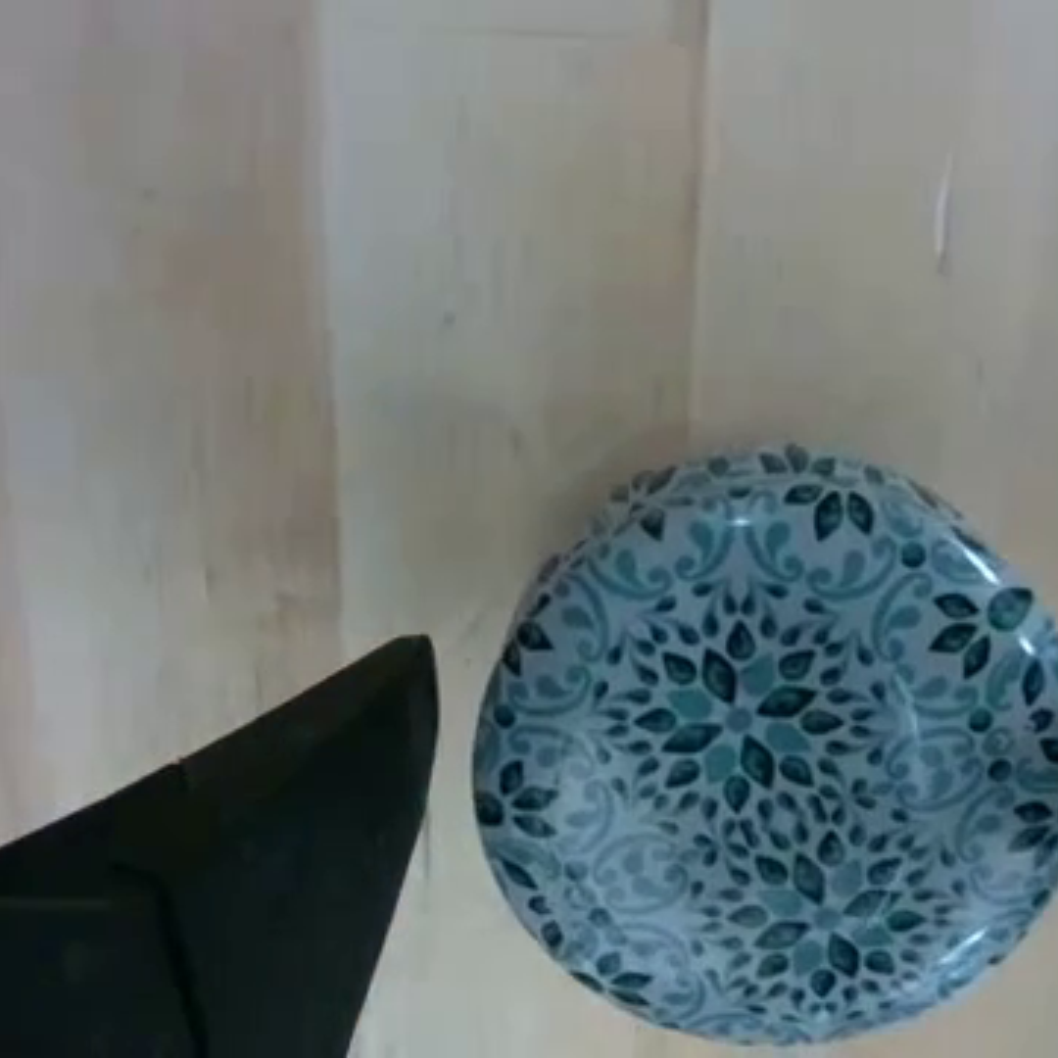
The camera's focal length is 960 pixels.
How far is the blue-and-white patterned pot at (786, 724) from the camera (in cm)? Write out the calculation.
Physical size ≈ 5.7 cm
Edges: (567, 966), (985, 548)
Apparent size = √((985 - 567)² + (966 - 548)²) = 591 px
Depth = focal length · physical size / apparent size = 960 · 5.7 / 591 = 9.3 cm
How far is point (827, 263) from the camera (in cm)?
11.5
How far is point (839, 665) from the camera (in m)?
0.085
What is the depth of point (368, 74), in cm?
11.0
